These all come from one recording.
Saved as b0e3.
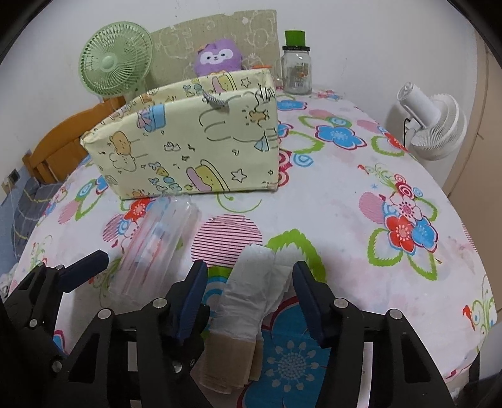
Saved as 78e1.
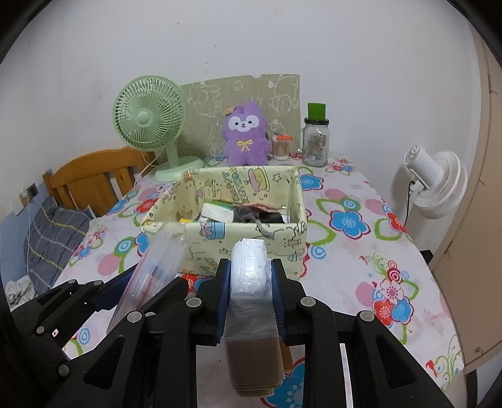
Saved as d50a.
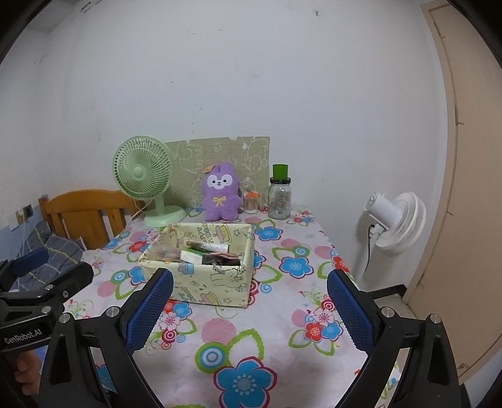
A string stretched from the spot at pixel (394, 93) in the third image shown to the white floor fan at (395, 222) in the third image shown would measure 61 cm.
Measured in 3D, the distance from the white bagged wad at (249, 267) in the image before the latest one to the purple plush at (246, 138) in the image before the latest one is 49 cm.
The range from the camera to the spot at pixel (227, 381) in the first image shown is 7 cm.
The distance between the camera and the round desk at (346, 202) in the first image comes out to 17 cm.
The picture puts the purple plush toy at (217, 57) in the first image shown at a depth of 41 cm.
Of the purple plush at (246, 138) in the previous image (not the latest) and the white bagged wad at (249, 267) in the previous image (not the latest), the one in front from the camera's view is the white bagged wad.
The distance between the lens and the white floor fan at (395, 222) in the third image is 62 cm.
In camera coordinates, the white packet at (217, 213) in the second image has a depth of 28 cm.
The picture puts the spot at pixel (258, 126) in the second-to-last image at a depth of 55 cm.
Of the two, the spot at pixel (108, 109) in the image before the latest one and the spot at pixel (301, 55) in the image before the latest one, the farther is the spot at pixel (108, 109) in the image before the latest one.
